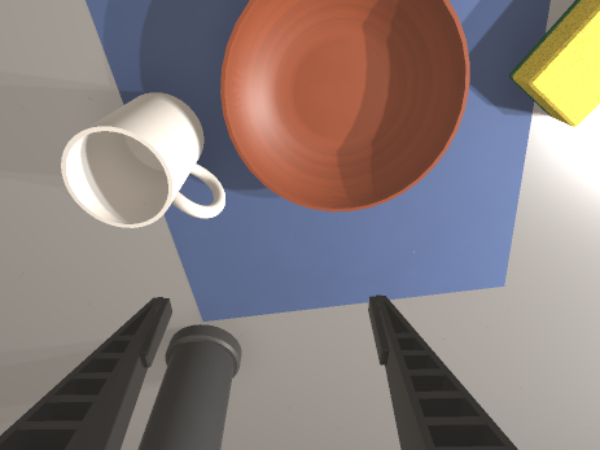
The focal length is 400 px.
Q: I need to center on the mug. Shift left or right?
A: Left.
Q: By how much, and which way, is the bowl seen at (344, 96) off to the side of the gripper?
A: Right by 4.7 centimetres.
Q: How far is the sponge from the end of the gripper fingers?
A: 31.5 centimetres.
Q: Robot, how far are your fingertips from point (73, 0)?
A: 31.5 centimetres.
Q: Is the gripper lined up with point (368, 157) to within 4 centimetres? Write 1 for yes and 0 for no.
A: 0
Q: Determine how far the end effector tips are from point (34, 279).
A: 42.2 centimetres.
